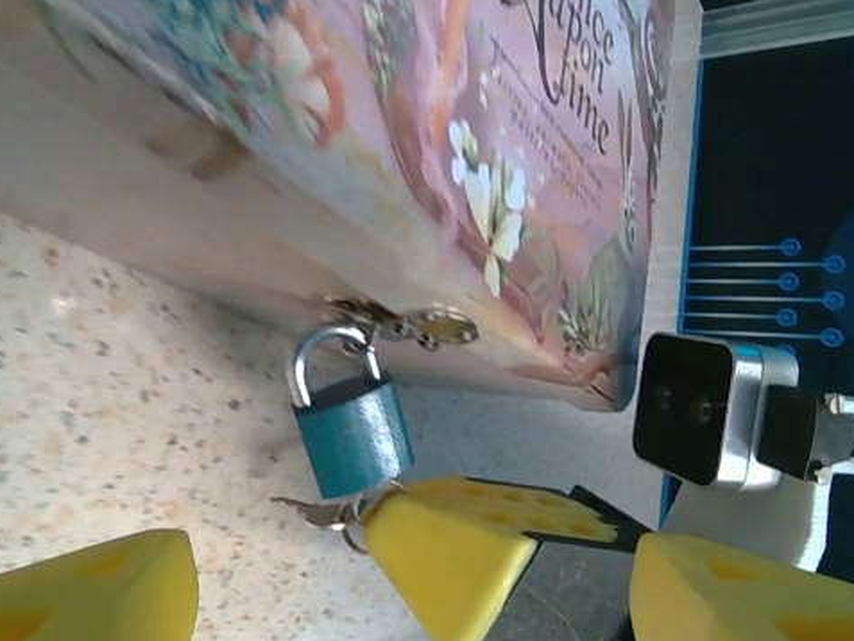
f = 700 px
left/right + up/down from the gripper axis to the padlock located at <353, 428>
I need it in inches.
The gripper should go 0.5 in to the left and 1.0 in down.
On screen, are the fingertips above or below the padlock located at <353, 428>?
The fingertips appear below the padlock located at <353, 428> in the frame.
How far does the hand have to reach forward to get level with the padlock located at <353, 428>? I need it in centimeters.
6.4 cm more.
